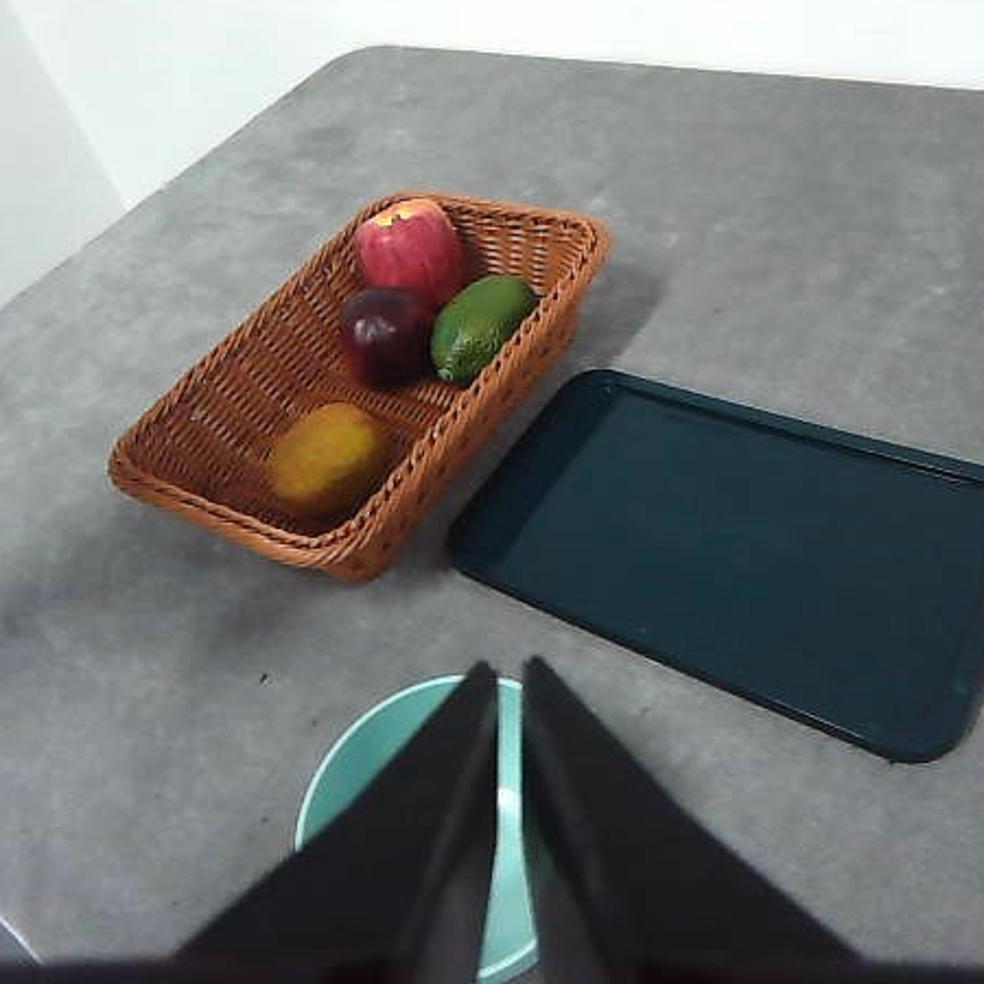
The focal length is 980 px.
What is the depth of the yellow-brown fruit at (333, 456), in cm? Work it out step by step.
Actual size ~ 7.1 cm
Opposite edges: (284, 506), (373, 416)
Apparent size = sqrt((373 - 284)**2 + (506 - 416)**2) = 127 px
Depth = focal length * actual size / apparent size = 980 * 7.1 / 127 = 54.8 cm
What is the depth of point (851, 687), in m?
0.430
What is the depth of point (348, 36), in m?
1.052
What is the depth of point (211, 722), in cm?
49.3
